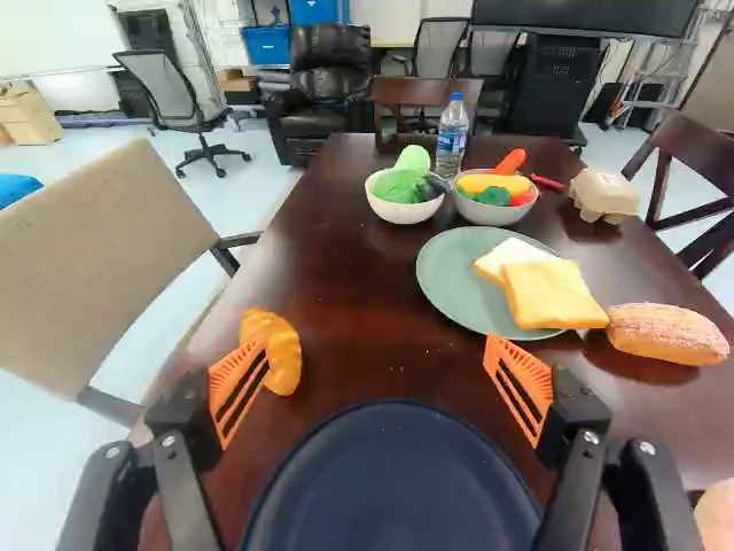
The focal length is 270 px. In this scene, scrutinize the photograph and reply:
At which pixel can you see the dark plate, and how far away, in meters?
(389, 493), 0.249 meters

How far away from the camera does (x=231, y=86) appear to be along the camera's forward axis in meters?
3.231

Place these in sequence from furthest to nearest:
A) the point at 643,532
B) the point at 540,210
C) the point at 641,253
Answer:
1. the point at 540,210
2. the point at 641,253
3. the point at 643,532

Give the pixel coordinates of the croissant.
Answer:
(273, 351)

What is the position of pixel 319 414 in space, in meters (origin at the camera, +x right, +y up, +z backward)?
(-0.065, -0.142, -0.304)

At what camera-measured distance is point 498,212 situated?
0.509 meters

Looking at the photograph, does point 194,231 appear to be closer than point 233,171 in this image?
Yes

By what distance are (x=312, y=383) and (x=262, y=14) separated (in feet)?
14.795

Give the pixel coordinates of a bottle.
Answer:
[452, 137]

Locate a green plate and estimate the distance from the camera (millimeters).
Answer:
(454, 276), 450 millimeters

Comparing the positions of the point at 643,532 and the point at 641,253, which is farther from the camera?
the point at 641,253

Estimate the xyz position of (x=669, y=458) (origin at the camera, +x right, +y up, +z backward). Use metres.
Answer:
(0.107, -0.064, -0.097)

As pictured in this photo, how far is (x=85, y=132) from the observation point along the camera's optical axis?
3.309 meters

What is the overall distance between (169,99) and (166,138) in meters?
1.315

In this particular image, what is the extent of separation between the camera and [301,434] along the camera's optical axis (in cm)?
29.0

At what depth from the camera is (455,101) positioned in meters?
0.565

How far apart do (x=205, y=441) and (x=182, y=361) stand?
0.299 m

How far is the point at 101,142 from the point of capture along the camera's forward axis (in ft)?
9.851

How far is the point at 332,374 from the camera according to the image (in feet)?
1.107

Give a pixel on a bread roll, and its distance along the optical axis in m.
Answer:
(664,333), 0.318 m

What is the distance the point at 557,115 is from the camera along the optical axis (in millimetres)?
2641

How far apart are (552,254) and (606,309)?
116 mm
